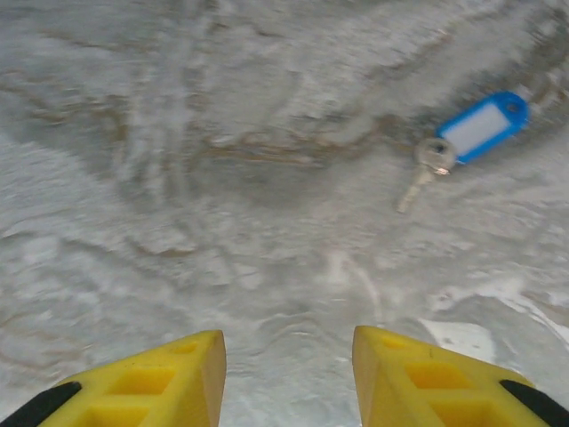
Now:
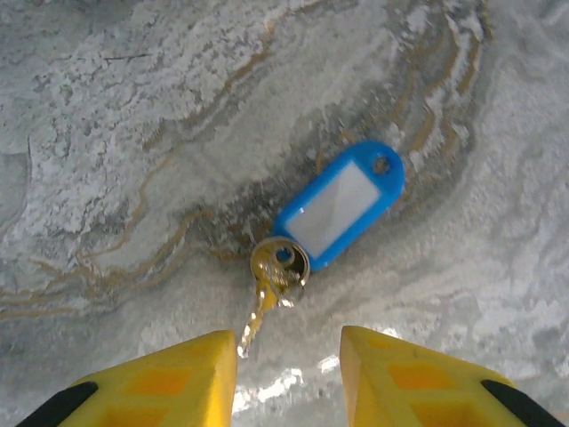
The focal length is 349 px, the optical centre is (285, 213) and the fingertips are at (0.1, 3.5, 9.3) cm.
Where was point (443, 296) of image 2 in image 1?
[547, 203]
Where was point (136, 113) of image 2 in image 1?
[365, 59]
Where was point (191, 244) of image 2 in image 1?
[381, 136]
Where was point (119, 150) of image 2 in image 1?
[351, 77]
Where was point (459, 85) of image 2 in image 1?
out of view
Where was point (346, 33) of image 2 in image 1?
[499, 32]
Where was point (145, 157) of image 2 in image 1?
[365, 83]
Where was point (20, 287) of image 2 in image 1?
[274, 143]
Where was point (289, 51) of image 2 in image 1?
[462, 37]
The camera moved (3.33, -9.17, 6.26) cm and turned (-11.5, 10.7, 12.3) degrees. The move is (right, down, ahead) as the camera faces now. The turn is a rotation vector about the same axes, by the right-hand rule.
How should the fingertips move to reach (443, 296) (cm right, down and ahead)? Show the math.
In image 1: (547, 203)
Lens distortion: small
Corrected for the turn = (547, 203) rotated by (11.5, -10.7, -12.3) degrees = (450, 91)
Disparity in y = 91 - 296 = -205 px
Pixels from centre = 91 - 213 = -122 px
Depth = (focal length * move down - pixels from centre * move ahead) / disparity = (349 * (-9.17) - (-122) * 6.26) / (-205) = (-3200.33 - (-763.72)) / (-205) = -2436.61 / (-205) = 11.9 cm
Right of the camera = (x - centre x) * depth / focal length = (443 - 285) * 11.9 / 349 = 5.4 cm
Down from the camera = (y - centre y) * depth / focal length = (296 - 213) * 11.9 / 349 = 2.8 cm
From the fingertips = (right, down, depth) - fingertips = (5.4, 2.8, 11.9) - (0.1, 3.5, 9.3) = (5.3, -0.7, 2.6) cm
Is that point where the fingertips would close? no
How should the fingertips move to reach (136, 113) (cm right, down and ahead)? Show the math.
In image 1: (365, 59)
Lens distortion: small
Corrected for the turn = (365, 59) rotated by (11.5, -10.7, -12.3) degrees = (258, -39)
Disparity in y = -39 - 113 = -152 px
Pixels from centre = -39 - 213 = -252 px
Depth = (focal length * move down - pixels from centre * move ahead) / disparity = (349 * (-9.17) - (-252) * 6.26) / (-152) = (-3200.33 - (-1577.52)) / (-152) = -1622.81 / (-152) = 10.7 cm
Right of the camera = (x - centre x) * depth / focal length = (136 - 285) * 10.7 / 349 = -4.6 cm
Down from the camera = (y - centre y) * depth / focal length = (113 - 213) * 10.7 / 349 = -3.1 cm
From the fingertips = (right, down, depth) - fingertips = (-4.6, -3.1, 10.7) - (0.1, 3.5, 9.3) = (-4.7, -6.6, 1.4) cm
Is that point where the fingertips would close? no
